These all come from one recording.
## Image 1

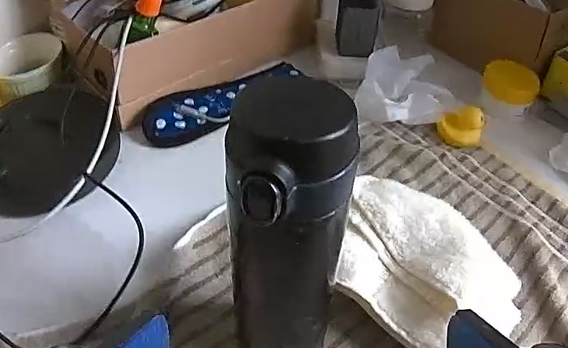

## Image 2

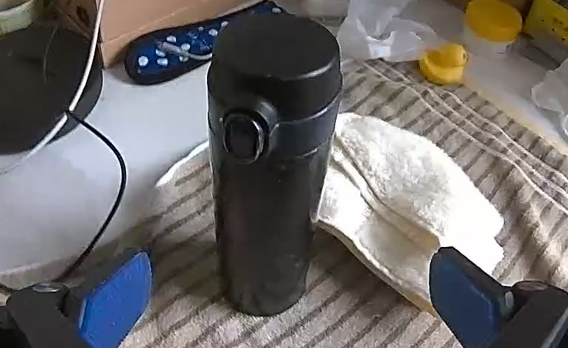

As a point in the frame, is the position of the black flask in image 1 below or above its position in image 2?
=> below
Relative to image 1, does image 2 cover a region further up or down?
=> down
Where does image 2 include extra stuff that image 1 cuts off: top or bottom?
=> bottom
